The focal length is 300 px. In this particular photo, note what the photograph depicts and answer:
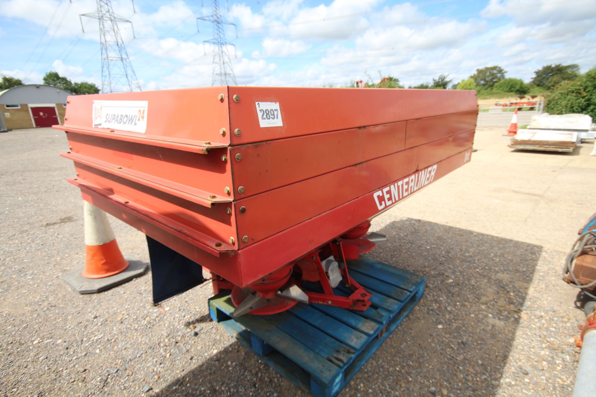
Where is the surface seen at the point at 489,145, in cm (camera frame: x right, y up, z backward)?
(728, 202, -1138)

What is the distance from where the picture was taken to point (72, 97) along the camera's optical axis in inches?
97.7

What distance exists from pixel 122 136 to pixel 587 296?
14.1ft

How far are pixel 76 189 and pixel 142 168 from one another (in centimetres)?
689

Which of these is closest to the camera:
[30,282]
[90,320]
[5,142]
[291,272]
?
[291,272]

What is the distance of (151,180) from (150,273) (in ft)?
7.65

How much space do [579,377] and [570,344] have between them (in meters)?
0.69

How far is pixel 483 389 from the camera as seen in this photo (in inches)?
80.5

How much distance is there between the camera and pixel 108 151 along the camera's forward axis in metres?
2.10

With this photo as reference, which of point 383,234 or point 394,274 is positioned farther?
point 383,234

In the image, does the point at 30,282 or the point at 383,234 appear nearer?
the point at 30,282

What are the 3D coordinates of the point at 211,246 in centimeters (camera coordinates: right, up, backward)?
(-38, -21, -131)

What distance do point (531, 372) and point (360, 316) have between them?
1245 millimetres

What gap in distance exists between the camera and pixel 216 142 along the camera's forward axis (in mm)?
1230

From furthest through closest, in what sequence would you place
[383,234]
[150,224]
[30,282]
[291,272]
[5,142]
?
[5,142] > [383,234] > [30,282] > [291,272] > [150,224]

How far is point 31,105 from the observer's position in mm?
25016

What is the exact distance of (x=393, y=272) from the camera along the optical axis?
3.09 meters

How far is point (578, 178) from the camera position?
684cm

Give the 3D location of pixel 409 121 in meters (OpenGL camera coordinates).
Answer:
(0.85, 0.59, -2.28)

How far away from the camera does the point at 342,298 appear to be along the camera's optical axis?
2480 millimetres

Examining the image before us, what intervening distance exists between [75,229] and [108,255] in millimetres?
2000

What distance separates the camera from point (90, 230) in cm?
337
